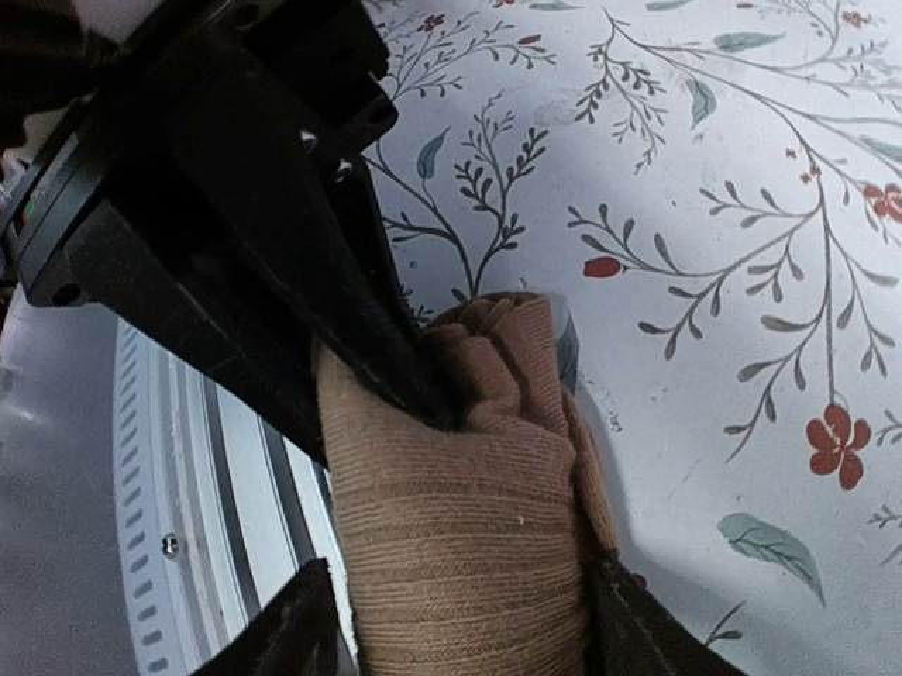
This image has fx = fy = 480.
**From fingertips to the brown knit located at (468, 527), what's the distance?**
Estimated at 0.031 meters.

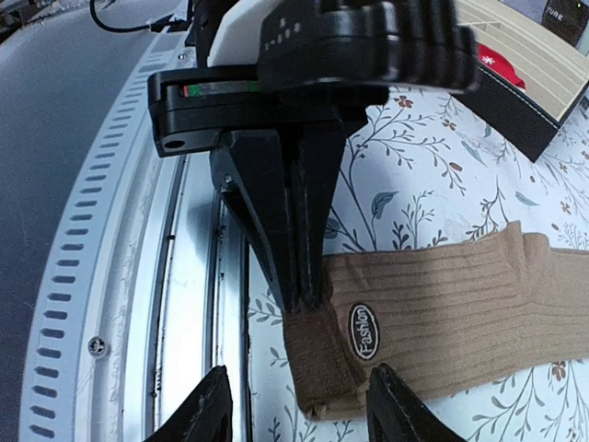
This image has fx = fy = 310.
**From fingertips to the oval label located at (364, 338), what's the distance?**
Estimated at 0.054 meters.

